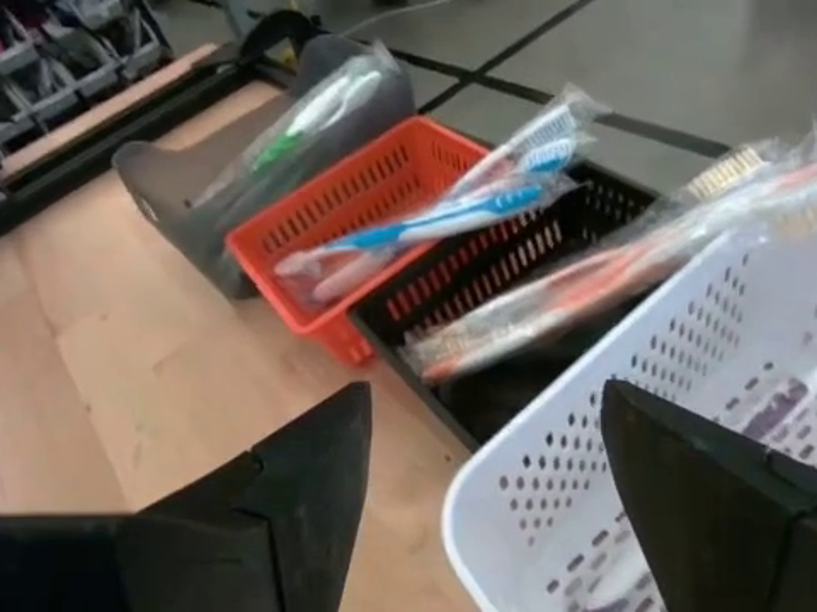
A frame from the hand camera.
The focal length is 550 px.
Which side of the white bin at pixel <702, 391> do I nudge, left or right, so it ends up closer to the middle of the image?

right

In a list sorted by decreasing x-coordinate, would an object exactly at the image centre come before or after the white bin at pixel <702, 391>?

after

